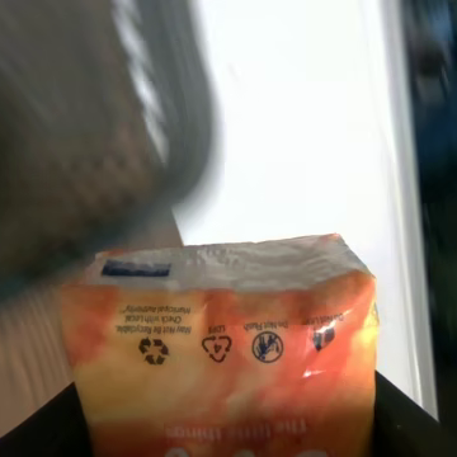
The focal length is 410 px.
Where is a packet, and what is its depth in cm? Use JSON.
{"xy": [220, 331], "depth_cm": 6.4}
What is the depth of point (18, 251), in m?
0.454
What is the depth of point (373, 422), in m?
0.070
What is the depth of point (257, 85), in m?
0.551
